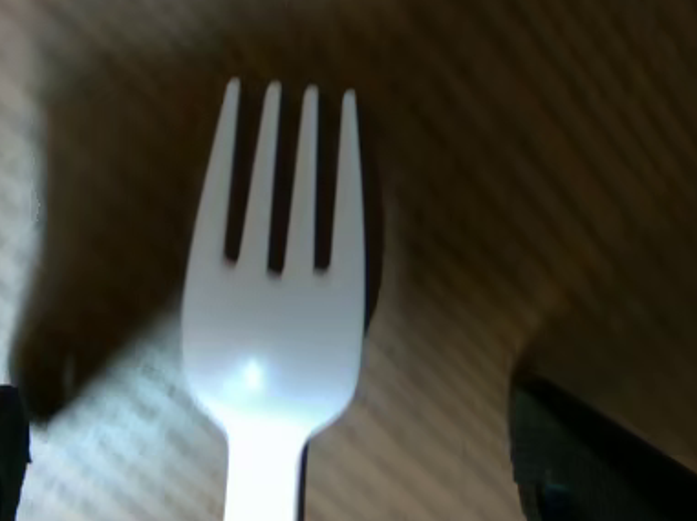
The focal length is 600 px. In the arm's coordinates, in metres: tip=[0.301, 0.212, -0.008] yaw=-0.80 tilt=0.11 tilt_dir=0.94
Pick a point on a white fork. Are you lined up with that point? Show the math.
White fork: pixel (271, 333)
Where the gripper would land: (281, 410)
Error right in the image ≈ -0.002 m
Error up in the image ≈ 0.018 m
Image right, in the arm's axes = (cos(yaw), sin(yaw)) = (cos(-0.80), sin(-0.80)) = (0.697, -0.717)
Image up, in the arm's axes = (-sin(yaw), cos(yaw)) = (0.717, 0.697)
Move = error right × image right + error up × image up = -0.002 × (0.697, -0.717) + 0.018 × (0.717, 0.697) = (0.012, 0.014) m
Goal = tip + move = (0.301, 0.212) + (0.012, 0.014) = (0.313, 0.226) m
Length of the move = √(0.012² + 0.014²) = 0.018 m
Lined up (within 0.02 m)? 0.018 < 0.02, so yes
